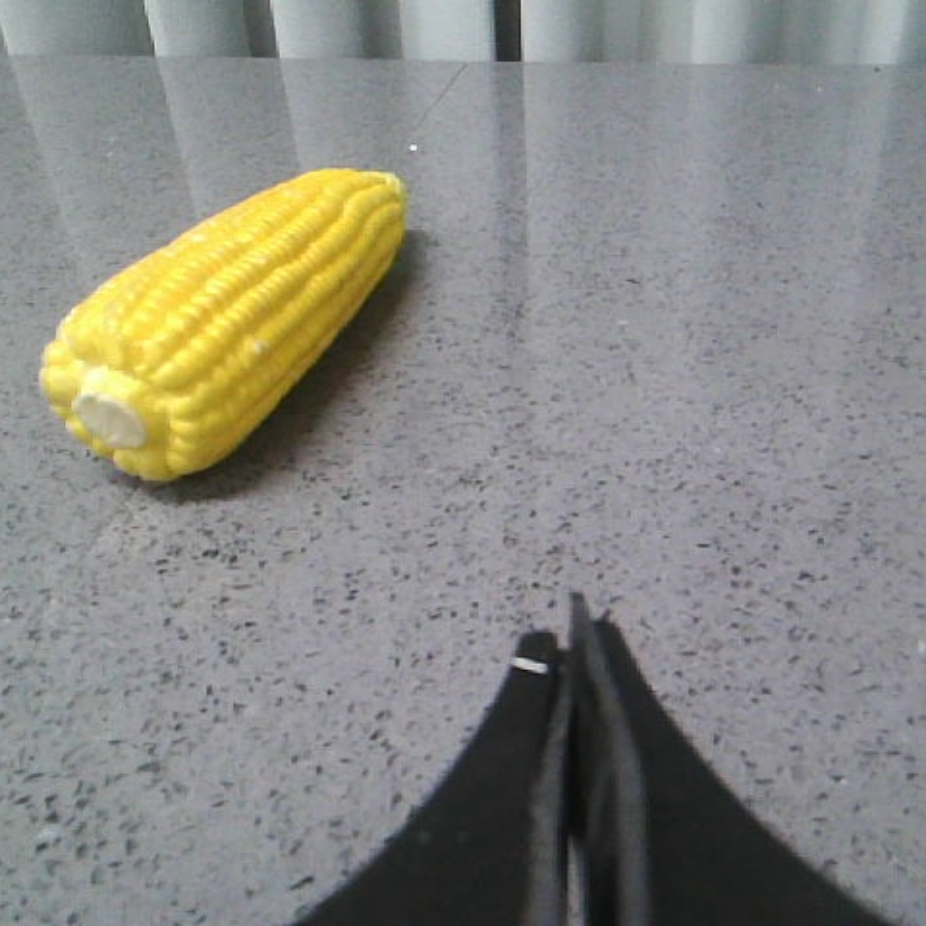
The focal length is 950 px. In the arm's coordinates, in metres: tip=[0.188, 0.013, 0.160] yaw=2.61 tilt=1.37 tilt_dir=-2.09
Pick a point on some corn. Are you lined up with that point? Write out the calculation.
Corn: pixel (226, 319)
Spot straight below the gripper: below the image
Offset right in the image ≈ -0.086 m
Offset up in the image ≈ 0.132 m
Image right, in the arm's axes = (cos(yaw), sin(yaw)) = (cos(2.61), sin(2.61)) = (-0.862, 0.507)
Image up, in the arm's axes = (-sin(yaw), cos(yaw)) = (-0.507, -0.862)
Move = offset right × image right + offset up × image up = -0.086 × (-0.862, 0.507) + 0.132 × (-0.507, -0.862) = (0.007, -0.157) m
Target = tip + move = (0.188, 0.013) + (0.007, -0.157) = (0.195, -0.144) m
Distance to move = √(0.007² + (-0.157)²) = 0.157 m
Lined up (within 0.02 m)? 0.157 ≥ 0.02, so no
